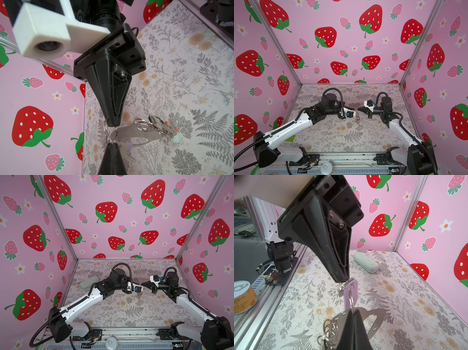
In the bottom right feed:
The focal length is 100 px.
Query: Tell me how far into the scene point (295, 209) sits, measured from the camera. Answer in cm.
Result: 10.8 cm
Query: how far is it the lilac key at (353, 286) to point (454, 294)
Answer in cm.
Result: 59.9 cm
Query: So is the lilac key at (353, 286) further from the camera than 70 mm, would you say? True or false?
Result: true
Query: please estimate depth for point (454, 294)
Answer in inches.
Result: 17.5 in
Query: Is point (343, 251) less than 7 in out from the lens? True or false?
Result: true
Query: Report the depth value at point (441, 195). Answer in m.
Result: 0.510 m
